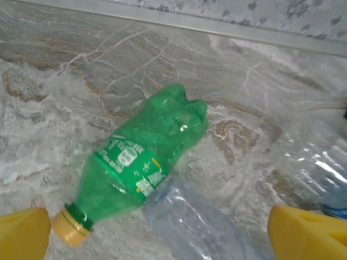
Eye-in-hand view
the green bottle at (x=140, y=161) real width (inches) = 2.2
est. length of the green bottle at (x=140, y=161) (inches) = 6.0
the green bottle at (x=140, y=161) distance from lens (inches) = 7.2
